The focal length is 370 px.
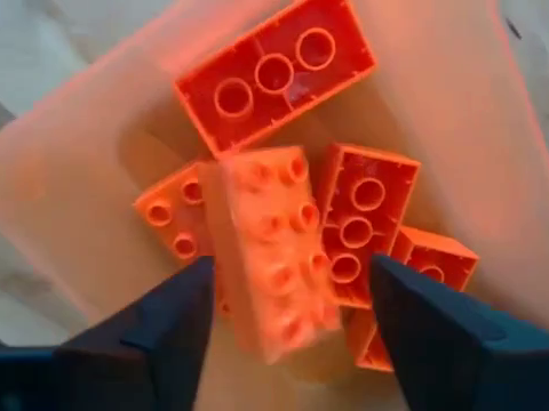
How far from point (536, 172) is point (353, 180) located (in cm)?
10.0

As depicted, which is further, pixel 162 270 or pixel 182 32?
pixel 162 270

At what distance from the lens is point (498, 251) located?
0.187 m

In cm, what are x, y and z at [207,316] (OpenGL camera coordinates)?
(-1.7, -2.9, -9.5)

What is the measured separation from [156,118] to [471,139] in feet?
0.444

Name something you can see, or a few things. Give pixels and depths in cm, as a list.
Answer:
- orange block (273, 257): 11.3 cm
- orange tray (482, 148): 16.8 cm

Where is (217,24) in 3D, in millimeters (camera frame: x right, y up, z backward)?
(-21, 68, -139)

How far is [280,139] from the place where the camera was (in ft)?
0.511

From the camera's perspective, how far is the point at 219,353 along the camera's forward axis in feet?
0.618

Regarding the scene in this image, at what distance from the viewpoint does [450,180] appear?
171 mm

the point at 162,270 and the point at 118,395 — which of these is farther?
the point at 162,270

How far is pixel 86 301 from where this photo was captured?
171 mm

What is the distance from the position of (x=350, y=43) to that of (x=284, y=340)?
0.098 meters

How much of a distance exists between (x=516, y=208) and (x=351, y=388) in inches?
4.98

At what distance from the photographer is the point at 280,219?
113 mm

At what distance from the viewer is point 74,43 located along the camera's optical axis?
5.32 inches

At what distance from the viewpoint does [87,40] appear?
0.444 ft

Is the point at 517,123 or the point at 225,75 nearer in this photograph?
the point at 225,75
